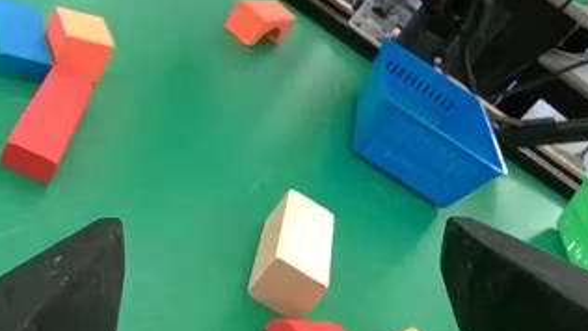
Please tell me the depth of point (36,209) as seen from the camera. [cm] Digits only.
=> 26.3
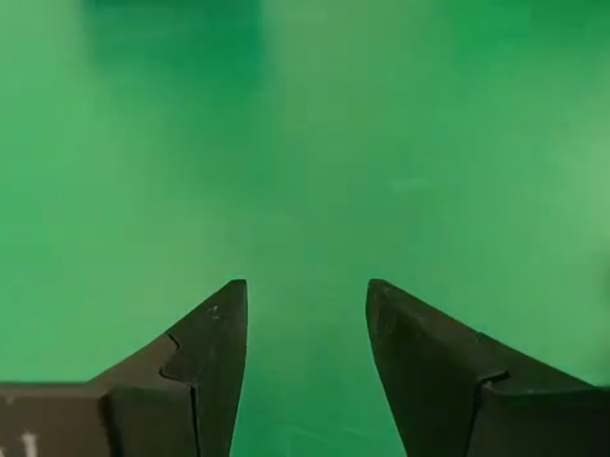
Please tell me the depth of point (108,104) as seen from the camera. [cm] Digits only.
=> 17.3
